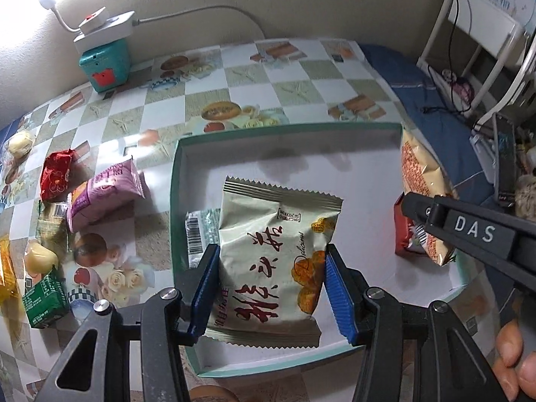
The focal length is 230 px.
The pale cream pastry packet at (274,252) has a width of 5 cm.
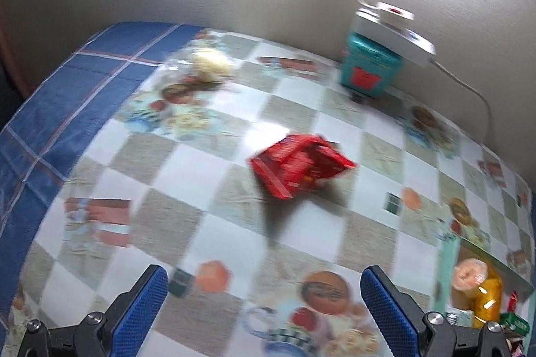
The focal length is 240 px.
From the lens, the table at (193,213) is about 22 cm away.
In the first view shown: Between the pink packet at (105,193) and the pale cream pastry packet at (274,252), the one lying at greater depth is the pink packet.
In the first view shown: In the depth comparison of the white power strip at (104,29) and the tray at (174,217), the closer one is the tray.
